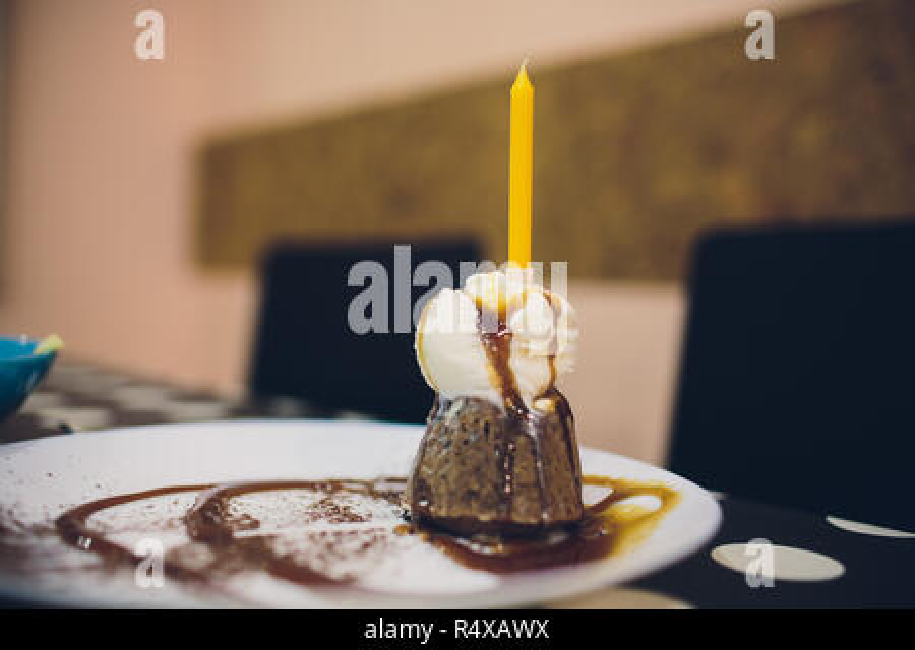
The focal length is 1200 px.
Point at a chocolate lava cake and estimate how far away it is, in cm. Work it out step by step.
Location: (497, 468)
Edge pixels: (411, 476), (578, 460)
Span in the image = sqrt((578 - 411)^2 + (476 - 460)^2) = 168 px
Real span ≈ 6.0 cm
Distance = focal length * real span / span in the image = 1200 * 6.0 / 168 = 42.9 cm
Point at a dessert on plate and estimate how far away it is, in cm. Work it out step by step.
Location: (497, 409)
Edge pixels: (495, 533), (499, 271)
Span in the image = sqrt((499 - 495)^2 + (533 - 271)^2) = 262 px
Real span ≈ 9.6 cm
Distance = focal length * real span / span in the image = 1200 * 9.6 / 262 = 44.0 cm
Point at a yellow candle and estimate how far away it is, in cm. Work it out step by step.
Location: (521, 171)
Edge pixels: (519, 265), (523, 63)
Span in the image = sqrt((523 - 519)^2 + (265 - 63)^2) = 202 px
Real span ≈ 6.9 cm
Distance = focal length * real span / span in the image = 1200 * 6.9 / 202 = 41.0 cm
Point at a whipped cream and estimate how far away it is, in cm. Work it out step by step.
Location: (480, 317)
Edge pixels: (415, 348), (576, 328)
Span in the image = sqrt((576 - 415)^2 + (348 - 328)^2) = 162 px
Real span ≈ 6.0 cm
Distance = focal length * real span / span in the image = 1200 * 6.0 / 162 = 44.4 cm
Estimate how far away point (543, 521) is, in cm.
41.8
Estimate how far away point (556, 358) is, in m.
0.446
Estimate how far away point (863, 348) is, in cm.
66.0
